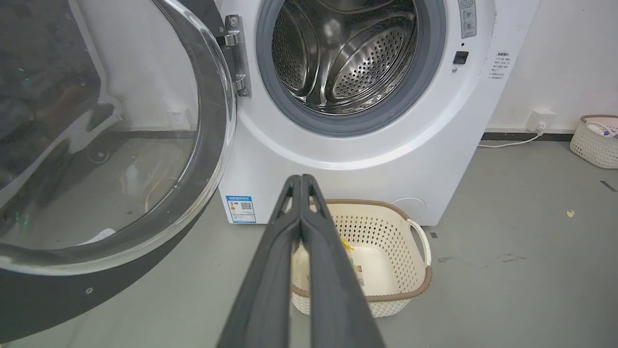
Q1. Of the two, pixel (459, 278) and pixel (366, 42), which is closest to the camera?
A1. pixel (459, 278)

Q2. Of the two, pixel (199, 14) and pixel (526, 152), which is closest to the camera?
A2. pixel (199, 14)

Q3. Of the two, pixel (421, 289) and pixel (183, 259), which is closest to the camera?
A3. pixel (421, 289)

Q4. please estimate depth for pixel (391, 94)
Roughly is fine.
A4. 50 centimeters

